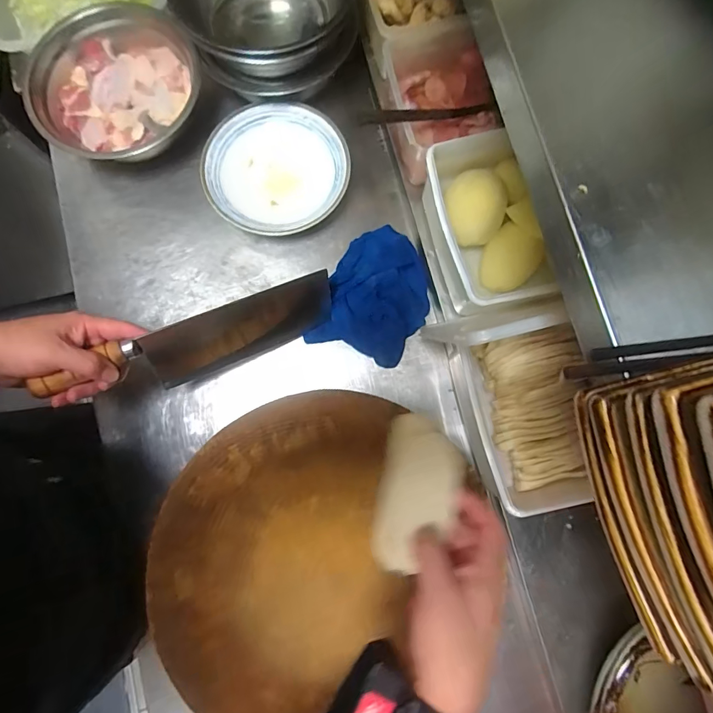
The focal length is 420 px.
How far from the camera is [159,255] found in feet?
1.940

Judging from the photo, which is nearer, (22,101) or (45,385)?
(45,385)

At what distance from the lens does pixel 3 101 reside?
0.628m

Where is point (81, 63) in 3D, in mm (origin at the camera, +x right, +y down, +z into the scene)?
(-389, -414, 598)

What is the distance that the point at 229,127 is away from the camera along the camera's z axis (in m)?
0.592

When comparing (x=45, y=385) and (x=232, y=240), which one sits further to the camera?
(x=232, y=240)

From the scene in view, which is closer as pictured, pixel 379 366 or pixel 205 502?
pixel 205 502

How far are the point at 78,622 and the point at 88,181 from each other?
1.968 ft

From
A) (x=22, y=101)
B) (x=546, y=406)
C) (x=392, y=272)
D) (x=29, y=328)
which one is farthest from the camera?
(x=22, y=101)

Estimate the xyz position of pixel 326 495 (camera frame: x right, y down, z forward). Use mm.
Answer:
(-32, 147, 448)

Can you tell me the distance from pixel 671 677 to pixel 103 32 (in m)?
1.064

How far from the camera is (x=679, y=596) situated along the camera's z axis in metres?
0.177

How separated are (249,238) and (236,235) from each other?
0.018 m

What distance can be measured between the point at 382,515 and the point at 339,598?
15.2 cm

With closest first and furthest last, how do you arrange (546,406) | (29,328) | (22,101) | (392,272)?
(29,328), (546,406), (392,272), (22,101)

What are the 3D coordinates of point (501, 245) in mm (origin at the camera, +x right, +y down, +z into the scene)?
(177, -136, 517)

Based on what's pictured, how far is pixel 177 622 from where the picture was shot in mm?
428

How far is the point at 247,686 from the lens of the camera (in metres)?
0.420

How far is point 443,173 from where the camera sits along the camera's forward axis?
52.5cm

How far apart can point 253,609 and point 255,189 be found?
528 millimetres

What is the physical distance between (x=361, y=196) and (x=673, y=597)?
0.560 meters

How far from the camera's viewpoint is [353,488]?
1.468 ft

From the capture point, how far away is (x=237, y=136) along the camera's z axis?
1.961ft
